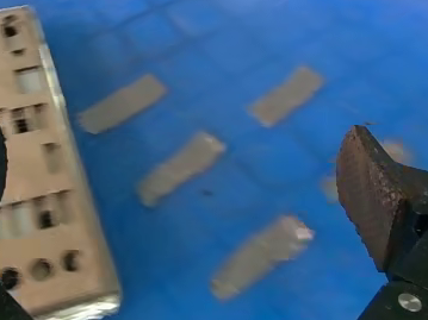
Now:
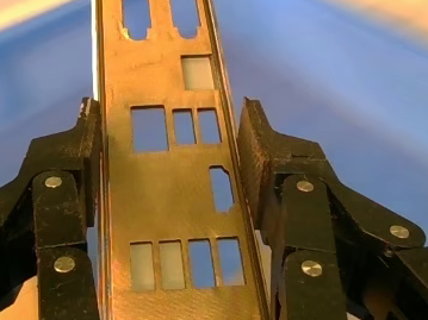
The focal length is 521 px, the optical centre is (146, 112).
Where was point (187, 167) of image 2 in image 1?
moved
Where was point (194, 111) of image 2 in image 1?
moved
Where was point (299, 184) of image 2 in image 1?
on the gripper
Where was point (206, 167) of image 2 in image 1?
moved
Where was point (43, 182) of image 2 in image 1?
on the gripper
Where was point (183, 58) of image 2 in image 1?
moved
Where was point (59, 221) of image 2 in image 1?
on the gripper
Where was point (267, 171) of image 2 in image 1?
on the gripper
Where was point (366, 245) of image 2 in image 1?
on the gripper
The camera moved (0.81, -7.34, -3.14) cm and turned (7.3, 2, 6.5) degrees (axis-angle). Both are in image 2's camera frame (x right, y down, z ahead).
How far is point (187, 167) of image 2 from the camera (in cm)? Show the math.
Match in image 1: it moved, so can't triangulate
Depth ~ 15.3 cm
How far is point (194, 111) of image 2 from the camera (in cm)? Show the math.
Match in image 1: it moved, so can't triangulate
Depth ~ 16.5 cm
